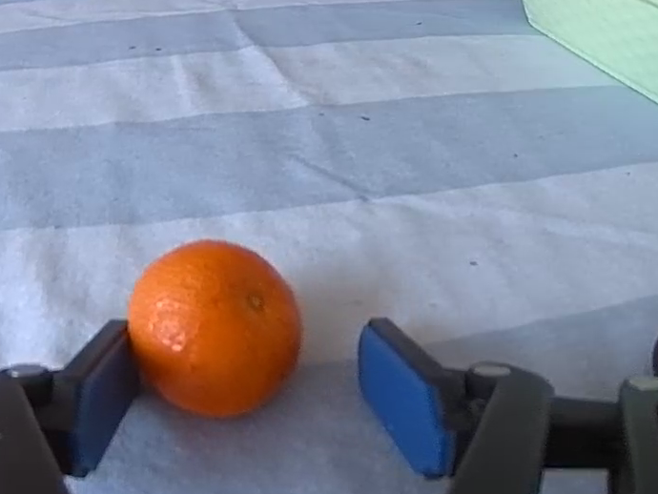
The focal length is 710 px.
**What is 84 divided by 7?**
84 divided by 7 is 12.

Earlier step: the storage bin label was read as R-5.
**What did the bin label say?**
The bin label said R-5.

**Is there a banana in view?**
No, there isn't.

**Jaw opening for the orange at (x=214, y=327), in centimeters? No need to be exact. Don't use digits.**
Four centimetres

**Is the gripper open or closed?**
It's open.

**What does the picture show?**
An orange fruit sits between a gripper's blue-padded jaws on a striped cloth, with a pale green object in the top right corner.

